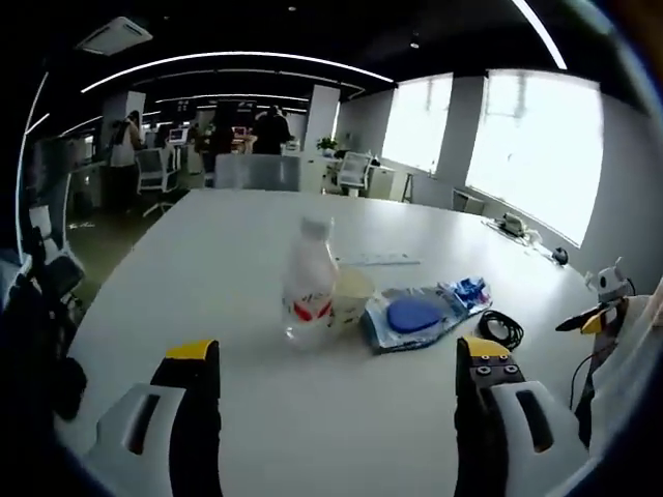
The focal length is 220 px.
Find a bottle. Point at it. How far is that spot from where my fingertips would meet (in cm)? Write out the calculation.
Where the fingertips would meet: pixel (333, 331), depth ≈ 12.4 cm
Bottle: pixel (312, 271), depth ≈ 22.9 cm
Ahead = object depth - fingertip depth = 22.9 - 12.4 = 10.5 cm
Right of the fingertips ≈ -2.5 cm
Down from the fingertips ≈ -2.4 cm
Total distance = √(ahead² + right² + down²) = √(10.5² + (-2.5)² + (-2.4)²) = 11.1 cm
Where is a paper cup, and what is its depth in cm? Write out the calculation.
Position in the image: (353, 290)
Opposite edges: (345, 327), (359, 270)
Size in pixels = √((359 - 345)² + (327 - 270)²) = 59 px
Real size ≈ 8.2 cm
Distance from the camera = focal length · real size / size in pixels = 220 · 8.2 / 59 = 30.6 cm
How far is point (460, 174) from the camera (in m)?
2.51
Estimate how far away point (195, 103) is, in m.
2.21
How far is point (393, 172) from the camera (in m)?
3.36
